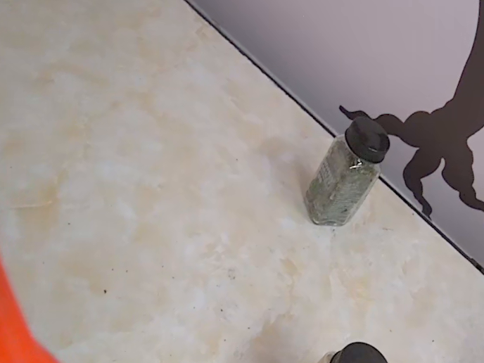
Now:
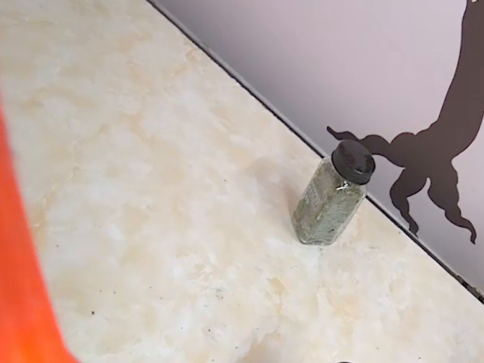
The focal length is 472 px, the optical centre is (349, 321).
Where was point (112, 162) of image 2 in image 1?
[123, 140]
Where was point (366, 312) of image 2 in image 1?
[379, 294]
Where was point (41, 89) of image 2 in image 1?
[51, 66]
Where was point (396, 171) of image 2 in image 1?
[410, 151]
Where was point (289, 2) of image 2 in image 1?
out of view
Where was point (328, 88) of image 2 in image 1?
[341, 66]
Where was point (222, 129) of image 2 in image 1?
[233, 107]
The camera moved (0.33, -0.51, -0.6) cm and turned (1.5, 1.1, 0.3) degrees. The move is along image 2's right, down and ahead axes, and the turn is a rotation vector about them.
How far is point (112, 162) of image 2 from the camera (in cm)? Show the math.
In image 1: (123, 140)
Lens distortion: small, but non-square pixels can throw off triangulation
Depth: about 44.4 cm
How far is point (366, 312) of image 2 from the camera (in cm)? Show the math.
In image 1: (379, 294)
Lens distortion: small
Without the rotation = (379, 294) rotated by (-1.5, -1.1, -0.3) degrees = (370, 306)
Shift in y = 306 - 312 = -6 px, too small to triangulate
Depth: about 51.6 cm
